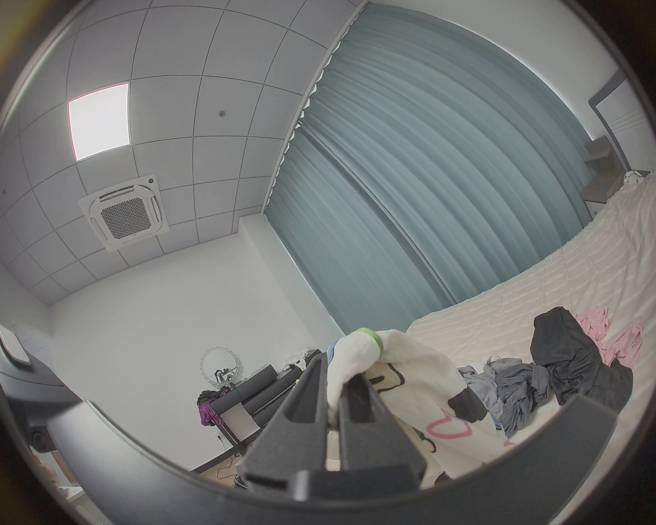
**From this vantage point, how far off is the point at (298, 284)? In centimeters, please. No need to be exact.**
~263 centimeters

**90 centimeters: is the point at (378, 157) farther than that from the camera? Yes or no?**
yes

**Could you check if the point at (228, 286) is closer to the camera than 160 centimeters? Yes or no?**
no

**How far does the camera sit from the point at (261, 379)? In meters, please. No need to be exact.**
~1.76 meters

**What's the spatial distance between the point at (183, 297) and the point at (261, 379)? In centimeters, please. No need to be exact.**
~157 centimeters

